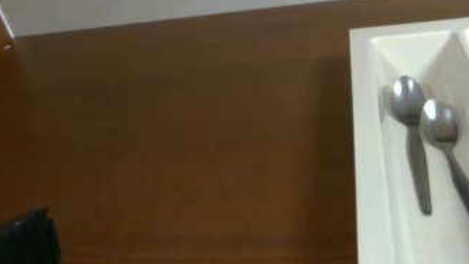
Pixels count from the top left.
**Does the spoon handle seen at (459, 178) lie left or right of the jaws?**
Right.

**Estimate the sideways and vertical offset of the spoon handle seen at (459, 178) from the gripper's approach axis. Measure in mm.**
126 mm right, then 135 mm down.

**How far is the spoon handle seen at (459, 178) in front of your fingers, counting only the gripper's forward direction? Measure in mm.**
180 mm.

